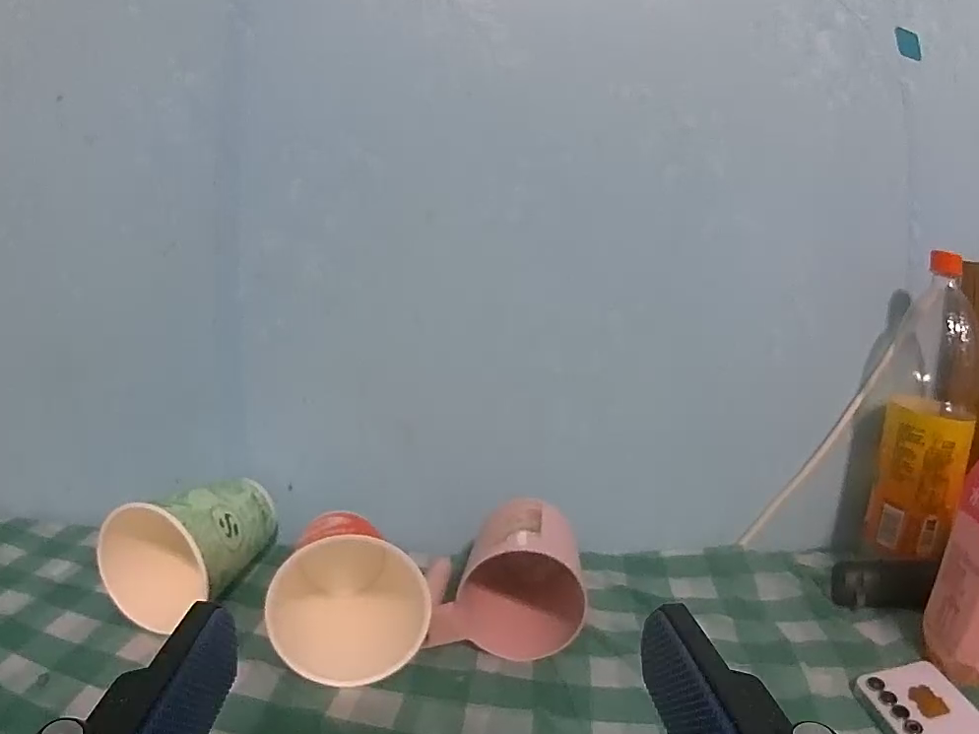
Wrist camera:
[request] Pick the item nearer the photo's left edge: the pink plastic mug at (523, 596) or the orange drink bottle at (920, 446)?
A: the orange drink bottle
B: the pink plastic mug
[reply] B
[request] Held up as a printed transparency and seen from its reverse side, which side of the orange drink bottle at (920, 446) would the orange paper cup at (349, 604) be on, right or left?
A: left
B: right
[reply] B
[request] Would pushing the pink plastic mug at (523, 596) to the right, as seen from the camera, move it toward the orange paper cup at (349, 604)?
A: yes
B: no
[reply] B
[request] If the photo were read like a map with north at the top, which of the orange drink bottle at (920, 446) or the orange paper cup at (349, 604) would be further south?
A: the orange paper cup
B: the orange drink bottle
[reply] A
